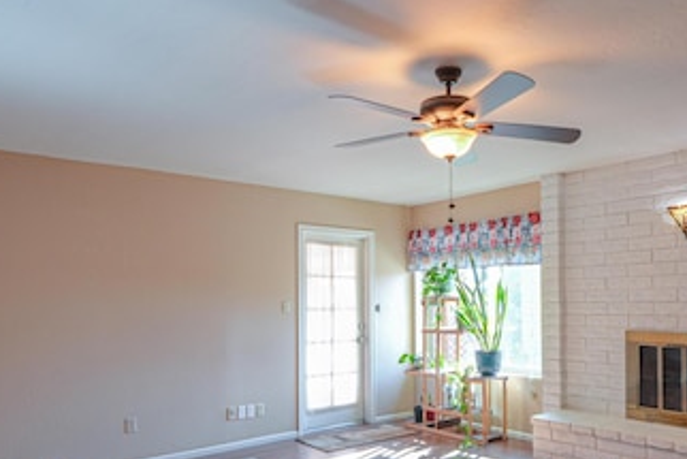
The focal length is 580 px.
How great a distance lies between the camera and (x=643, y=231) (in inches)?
166

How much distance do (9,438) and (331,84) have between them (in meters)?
3.49

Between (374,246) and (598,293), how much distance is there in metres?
2.63

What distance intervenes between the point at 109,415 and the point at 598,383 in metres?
3.94

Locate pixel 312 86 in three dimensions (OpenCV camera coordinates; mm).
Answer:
(-121, -701, 3105)

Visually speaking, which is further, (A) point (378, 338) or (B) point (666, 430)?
(A) point (378, 338)

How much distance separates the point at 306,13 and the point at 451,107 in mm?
714

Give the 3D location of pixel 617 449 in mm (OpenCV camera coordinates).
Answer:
(2026, 1622, 3852)

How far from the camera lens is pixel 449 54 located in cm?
263

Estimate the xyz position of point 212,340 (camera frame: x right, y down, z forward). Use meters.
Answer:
(-1.11, 1.01, 5.37)

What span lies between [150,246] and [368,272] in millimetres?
2222

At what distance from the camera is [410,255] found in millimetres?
6643

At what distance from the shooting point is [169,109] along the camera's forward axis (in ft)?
11.9

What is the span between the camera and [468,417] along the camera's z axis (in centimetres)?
532

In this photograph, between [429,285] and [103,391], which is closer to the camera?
[103,391]

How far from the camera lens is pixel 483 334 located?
5.38 meters

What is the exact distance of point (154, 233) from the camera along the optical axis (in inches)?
205

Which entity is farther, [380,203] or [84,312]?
[380,203]

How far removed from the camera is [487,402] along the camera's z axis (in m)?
5.22

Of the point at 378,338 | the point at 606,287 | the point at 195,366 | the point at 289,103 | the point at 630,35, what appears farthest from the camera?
the point at 378,338

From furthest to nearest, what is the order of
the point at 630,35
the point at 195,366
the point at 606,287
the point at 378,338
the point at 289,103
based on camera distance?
the point at 378,338 → the point at 195,366 → the point at 606,287 → the point at 289,103 → the point at 630,35

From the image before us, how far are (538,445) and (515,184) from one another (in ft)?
8.01

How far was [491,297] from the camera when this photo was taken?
5.65m
